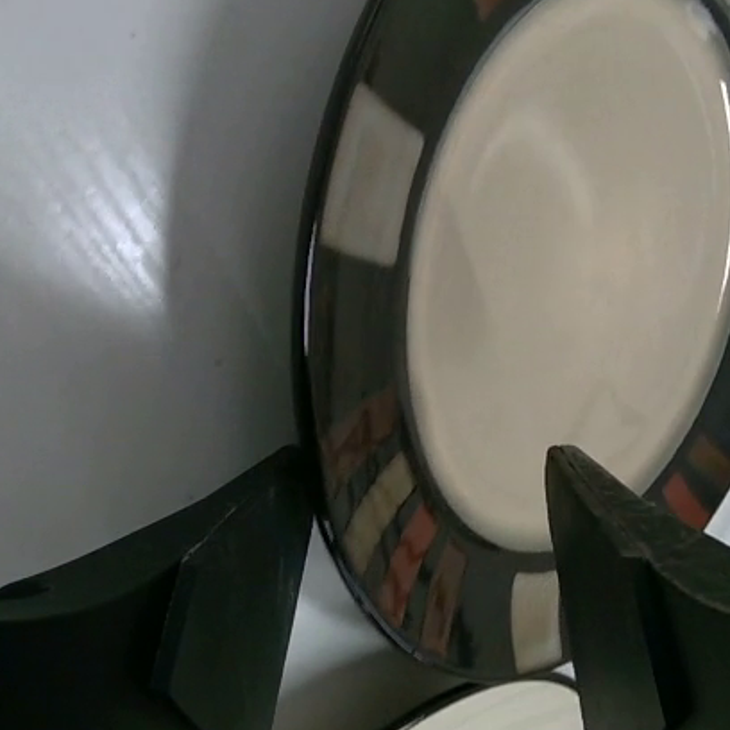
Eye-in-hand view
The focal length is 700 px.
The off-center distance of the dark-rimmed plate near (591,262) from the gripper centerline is 45 mm right.
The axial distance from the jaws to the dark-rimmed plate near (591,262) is 67 mm.
